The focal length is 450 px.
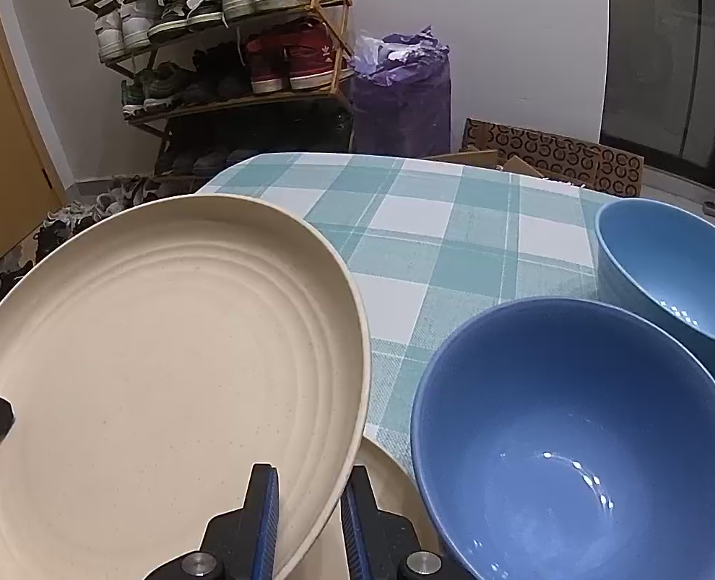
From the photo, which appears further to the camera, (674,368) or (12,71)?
(12,71)

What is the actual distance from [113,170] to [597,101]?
183.8 cm

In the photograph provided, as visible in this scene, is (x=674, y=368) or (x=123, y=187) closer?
(x=674, y=368)

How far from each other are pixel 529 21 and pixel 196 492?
117.0cm

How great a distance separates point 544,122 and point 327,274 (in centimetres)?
112.0

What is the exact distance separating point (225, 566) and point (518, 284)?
34.4cm

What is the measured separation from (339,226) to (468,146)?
0.79 meters

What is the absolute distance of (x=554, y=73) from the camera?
0.95 metres

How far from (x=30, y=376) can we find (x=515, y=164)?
39.61 inches

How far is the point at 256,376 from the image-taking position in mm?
151

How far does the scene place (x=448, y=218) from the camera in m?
0.45

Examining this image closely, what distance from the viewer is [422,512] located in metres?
0.19

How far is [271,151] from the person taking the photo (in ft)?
3.70

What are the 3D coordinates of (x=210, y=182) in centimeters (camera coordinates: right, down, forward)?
(-19.7, -15.4, 57.9)

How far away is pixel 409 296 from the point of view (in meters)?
0.36

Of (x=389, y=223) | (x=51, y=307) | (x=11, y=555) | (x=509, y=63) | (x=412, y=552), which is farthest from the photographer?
(x=509, y=63)

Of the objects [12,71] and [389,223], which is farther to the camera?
[12,71]

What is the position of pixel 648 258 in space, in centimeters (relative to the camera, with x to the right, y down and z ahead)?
(24.8, -3.8, 32.0)

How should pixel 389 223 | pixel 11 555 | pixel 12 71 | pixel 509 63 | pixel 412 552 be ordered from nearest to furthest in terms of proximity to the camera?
1. pixel 412 552
2. pixel 11 555
3. pixel 389 223
4. pixel 509 63
5. pixel 12 71

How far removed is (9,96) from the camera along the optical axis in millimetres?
1352

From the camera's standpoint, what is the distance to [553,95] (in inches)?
38.93

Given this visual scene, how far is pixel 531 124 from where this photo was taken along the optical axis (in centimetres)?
106.4

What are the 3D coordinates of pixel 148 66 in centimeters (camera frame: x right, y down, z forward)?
(-63.0, -75.2, 118.3)
